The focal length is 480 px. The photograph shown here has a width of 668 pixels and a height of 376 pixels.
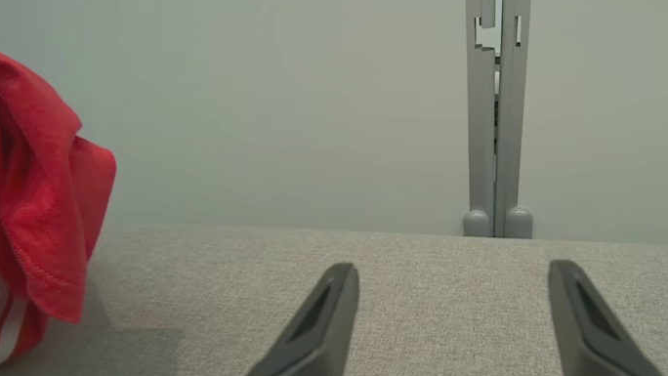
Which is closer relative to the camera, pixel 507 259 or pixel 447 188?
pixel 507 259

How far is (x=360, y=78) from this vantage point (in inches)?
23.86

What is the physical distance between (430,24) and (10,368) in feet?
1.59

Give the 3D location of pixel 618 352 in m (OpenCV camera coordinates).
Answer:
(0.048, 0.028, 0.072)

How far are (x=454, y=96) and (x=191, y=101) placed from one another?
0.34 meters

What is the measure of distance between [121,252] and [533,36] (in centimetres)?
46.1

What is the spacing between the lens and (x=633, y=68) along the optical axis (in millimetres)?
502

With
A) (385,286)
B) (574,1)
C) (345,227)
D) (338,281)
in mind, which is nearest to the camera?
(338,281)

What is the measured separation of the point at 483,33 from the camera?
54.5 centimetres

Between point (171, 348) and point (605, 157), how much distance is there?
51.8 cm

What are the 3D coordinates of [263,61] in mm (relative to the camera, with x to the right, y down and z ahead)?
(-81, -153, 632)

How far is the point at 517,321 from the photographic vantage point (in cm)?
26.0

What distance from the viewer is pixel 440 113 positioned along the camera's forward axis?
1.951 feet

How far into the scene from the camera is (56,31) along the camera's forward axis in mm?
693

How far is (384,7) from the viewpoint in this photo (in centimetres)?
56.5

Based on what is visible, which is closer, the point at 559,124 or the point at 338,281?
the point at 338,281

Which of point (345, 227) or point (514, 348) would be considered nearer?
point (514, 348)

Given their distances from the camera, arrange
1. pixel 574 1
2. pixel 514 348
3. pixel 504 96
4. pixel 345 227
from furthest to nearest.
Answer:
pixel 345 227 → pixel 504 96 → pixel 574 1 → pixel 514 348

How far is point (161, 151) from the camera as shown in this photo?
728mm

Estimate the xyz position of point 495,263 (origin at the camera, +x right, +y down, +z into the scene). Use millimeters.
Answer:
(113, 52, 322)

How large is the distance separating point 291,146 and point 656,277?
482 mm

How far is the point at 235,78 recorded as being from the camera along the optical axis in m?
0.65

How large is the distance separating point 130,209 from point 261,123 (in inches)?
10.62
